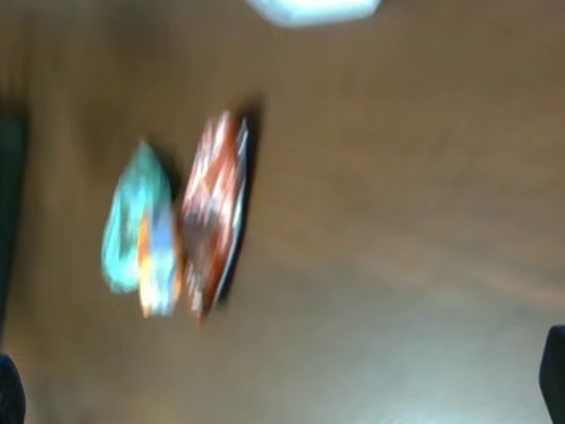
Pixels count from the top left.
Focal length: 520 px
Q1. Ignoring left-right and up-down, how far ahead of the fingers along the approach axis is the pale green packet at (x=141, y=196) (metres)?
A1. 0.313 m

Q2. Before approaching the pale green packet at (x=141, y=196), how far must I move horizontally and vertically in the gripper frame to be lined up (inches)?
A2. Left by 4.1 in; down by 4.2 in

